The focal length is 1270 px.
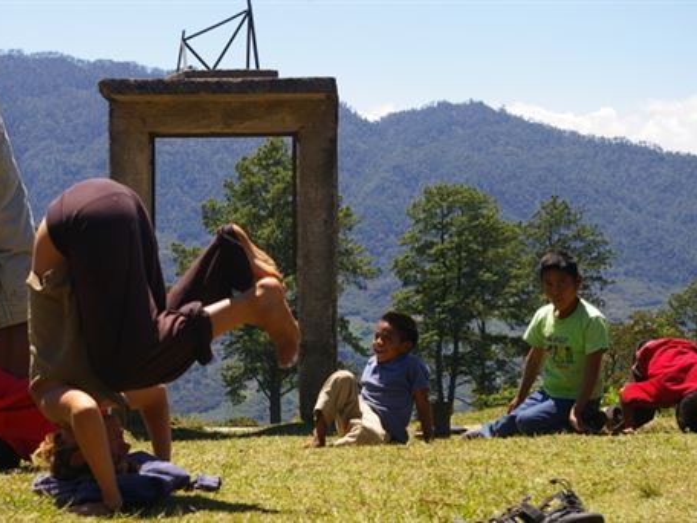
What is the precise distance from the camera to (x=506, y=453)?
357 inches

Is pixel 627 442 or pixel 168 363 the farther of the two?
pixel 627 442

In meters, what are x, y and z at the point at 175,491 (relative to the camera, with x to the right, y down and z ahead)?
(-0.97, 1.28, 7.09)

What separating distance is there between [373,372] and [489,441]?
1792 mm

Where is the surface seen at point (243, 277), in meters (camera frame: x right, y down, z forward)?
(-0.56, 0.09, 6.84)

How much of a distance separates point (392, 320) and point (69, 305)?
204 inches

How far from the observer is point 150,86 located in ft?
51.5

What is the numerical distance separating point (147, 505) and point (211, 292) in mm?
1178

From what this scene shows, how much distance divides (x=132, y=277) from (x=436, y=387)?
53.7 m

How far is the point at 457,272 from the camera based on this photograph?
2426 inches

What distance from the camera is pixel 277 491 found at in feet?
24.2

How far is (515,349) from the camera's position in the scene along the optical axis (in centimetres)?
5563

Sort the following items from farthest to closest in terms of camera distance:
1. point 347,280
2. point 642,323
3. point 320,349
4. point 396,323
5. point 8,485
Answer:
point 347,280, point 642,323, point 320,349, point 396,323, point 8,485

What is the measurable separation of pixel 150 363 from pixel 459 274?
182 feet

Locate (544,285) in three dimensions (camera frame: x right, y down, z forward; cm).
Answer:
(172, 21, 1122)

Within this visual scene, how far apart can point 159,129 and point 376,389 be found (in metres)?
6.15

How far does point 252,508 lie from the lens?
6.69 metres

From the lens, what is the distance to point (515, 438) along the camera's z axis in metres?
10.4

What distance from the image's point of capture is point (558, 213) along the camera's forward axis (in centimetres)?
7473

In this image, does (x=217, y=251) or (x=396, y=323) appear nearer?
(x=217, y=251)

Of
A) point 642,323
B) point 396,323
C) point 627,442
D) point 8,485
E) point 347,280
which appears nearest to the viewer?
point 8,485

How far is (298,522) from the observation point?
20.0ft

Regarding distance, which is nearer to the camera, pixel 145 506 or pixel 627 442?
pixel 145 506
